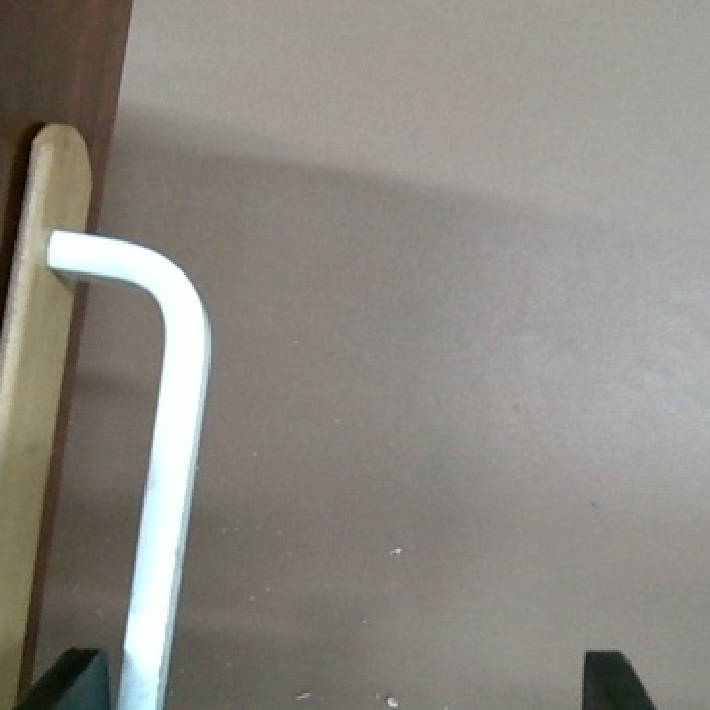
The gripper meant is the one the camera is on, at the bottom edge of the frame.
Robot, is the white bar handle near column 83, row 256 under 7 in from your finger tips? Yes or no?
Yes

